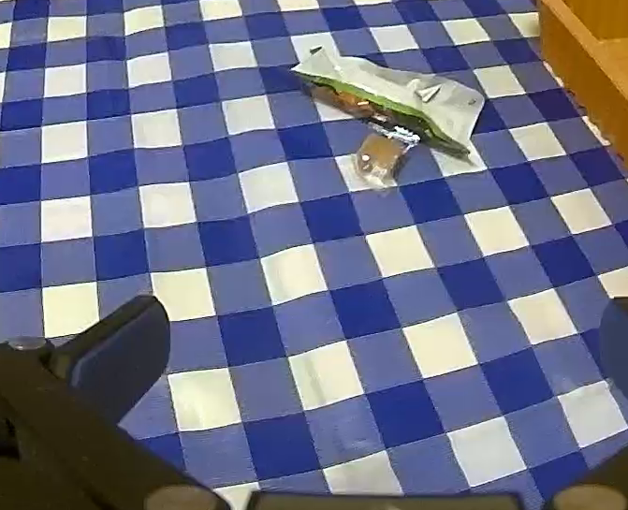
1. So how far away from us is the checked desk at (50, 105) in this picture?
39.5 cm
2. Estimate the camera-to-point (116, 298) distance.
32.4 cm
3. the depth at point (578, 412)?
29.6 cm
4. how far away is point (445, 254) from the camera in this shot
34.8 cm
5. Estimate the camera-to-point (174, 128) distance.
39.0 cm
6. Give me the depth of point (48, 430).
7.7 cm
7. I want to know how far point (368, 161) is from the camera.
36.9 cm
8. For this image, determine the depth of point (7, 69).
41.0 cm
